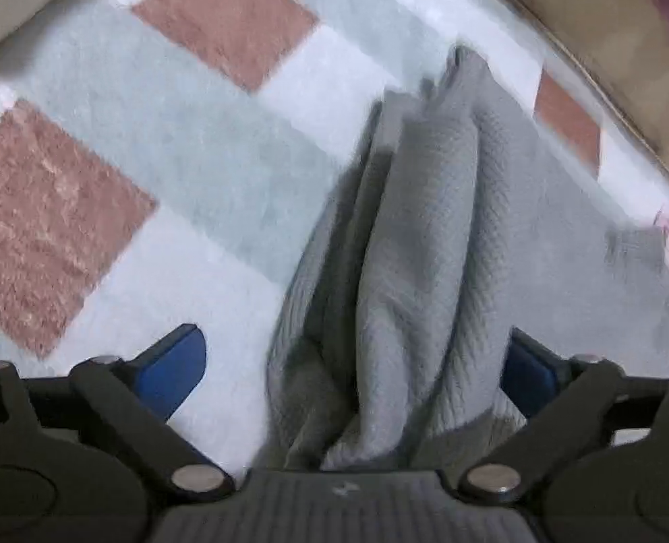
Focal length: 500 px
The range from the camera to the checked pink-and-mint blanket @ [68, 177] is 6.0 inches.
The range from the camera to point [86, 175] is 6.2 inches.
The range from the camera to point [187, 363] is 5.0 inches.
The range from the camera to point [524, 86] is 12.0 inches.
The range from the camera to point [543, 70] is 13.0 inches.
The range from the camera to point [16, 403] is 2.9 inches.
